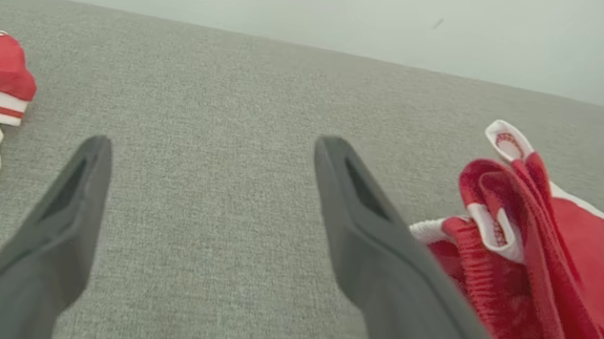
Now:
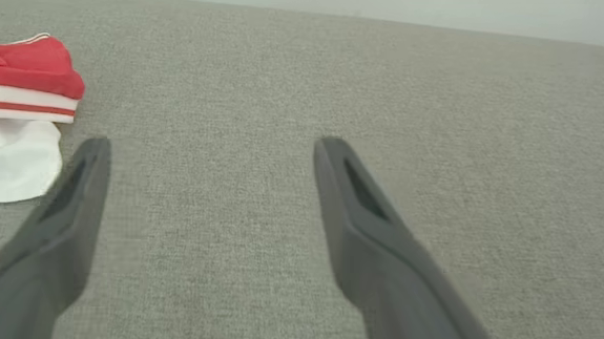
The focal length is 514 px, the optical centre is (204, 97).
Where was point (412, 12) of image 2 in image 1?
[385, 53]
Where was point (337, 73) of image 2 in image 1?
[307, 101]
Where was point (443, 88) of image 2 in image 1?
[414, 124]
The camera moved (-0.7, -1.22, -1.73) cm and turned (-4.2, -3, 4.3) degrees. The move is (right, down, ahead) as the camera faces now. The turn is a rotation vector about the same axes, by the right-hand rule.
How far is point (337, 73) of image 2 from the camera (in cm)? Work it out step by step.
In image 1: (307, 101)
Lens distortion: small
With the camera's turn undone = (307, 101) rotated by (4.2, 3, -4.3) degrees = (334, 54)
Parallax in y = 54 − 73 = -19 px
Pixels from centre = 54 − 97 = -43 px
Depth = (focal length × move down − pixels from centre × move ahead) ÷ parallax = (514 × (-1.22) − (-43) × (-1.73)) ÷ (-19) = (-627.08 − 74.39) ÷ (-19) = -701.47 ÷ (-19) = 36.9 cm
